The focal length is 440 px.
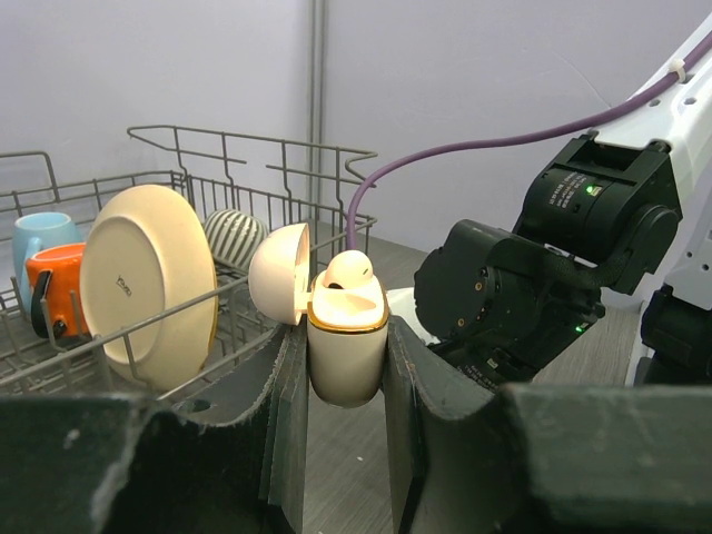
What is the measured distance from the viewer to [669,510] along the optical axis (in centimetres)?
2.9

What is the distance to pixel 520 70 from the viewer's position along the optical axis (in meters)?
0.732

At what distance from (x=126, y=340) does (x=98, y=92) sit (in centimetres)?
46.6

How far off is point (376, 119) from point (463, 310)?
75.8cm

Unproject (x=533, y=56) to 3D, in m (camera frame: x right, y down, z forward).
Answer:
(0.291, -0.352, 0.715)

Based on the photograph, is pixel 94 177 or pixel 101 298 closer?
pixel 101 298

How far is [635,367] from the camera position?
552mm

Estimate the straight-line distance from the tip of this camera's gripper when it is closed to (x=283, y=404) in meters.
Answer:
0.069

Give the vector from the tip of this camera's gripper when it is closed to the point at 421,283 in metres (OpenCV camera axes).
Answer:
(0.041, -0.010, 0.112)

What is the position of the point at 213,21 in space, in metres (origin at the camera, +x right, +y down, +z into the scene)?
(-0.250, -0.429, 0.749)

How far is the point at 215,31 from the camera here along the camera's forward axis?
2.481ft

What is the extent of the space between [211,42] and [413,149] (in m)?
0.418

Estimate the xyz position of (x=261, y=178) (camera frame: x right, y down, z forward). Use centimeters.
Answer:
(-20.5, -19.6, 94.0)

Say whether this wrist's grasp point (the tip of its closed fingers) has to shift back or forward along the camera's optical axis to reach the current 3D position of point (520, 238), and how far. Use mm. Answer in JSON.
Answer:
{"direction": "forward", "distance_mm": 90}

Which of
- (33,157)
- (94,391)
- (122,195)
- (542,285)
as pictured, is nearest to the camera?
(542,285)

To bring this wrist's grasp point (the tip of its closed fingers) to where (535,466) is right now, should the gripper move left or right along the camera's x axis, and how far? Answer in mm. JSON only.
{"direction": "right", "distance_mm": 17}

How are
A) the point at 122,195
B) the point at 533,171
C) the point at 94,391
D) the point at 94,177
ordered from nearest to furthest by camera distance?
the point at 122,195, the point at 94,391, the point at 94,177, the point at 533,171

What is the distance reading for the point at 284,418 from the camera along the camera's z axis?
3.19 inches

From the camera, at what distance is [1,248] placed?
23.38 inches

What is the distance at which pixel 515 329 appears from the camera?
0.249 metres

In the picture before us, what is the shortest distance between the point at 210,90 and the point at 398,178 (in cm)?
39.9

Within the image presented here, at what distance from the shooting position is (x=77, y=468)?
3.1cm

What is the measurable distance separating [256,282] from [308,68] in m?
0.957

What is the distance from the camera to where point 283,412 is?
80 mm

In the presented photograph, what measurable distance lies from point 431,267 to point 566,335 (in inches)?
3.90

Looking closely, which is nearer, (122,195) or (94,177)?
(122,195)

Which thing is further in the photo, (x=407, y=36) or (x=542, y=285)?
(x=407, y=36)
